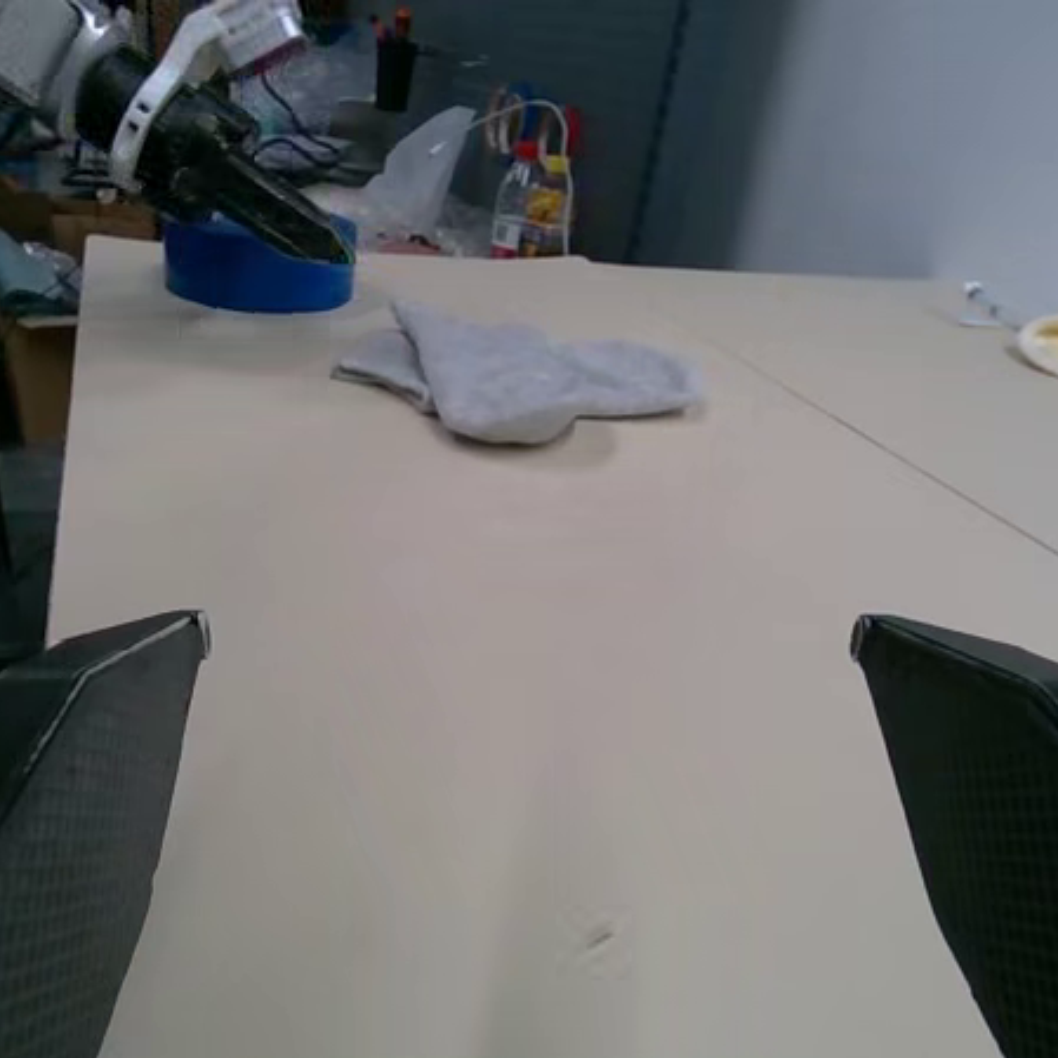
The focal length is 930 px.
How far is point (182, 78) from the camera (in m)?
0.436
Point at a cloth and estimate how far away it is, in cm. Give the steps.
Location: (498, 382)
Endpoints: (350, 354), (665, 412)
Size in the image = sqrt((665 - 350)^2 + (412 - 354)^2) = 320 px
Real size: about 16.2 cm
Depth = focal length * real size / size in the image = 930 * 16.2 / 320 = 47.1 cm
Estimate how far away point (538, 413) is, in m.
0.406
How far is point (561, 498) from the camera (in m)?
0.367
